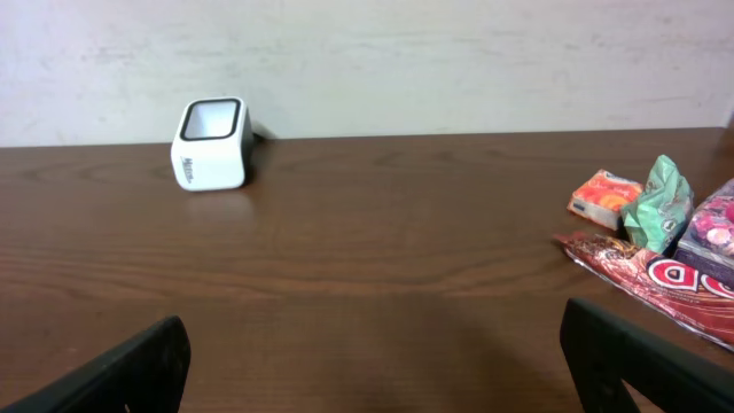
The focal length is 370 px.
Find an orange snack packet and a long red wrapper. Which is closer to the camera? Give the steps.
Orange snack packet: at (608, 191), depth: about 39.1 cm
Long red wrapper: at (658, 280), depth: about 29.8 cm
Comparison: 29.8 < 39.1
Closer: long red wrapper
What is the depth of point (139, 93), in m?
0.580
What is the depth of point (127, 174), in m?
0.535
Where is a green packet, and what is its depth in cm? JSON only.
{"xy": [656, 216], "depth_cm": 33.0}
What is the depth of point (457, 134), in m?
0.599
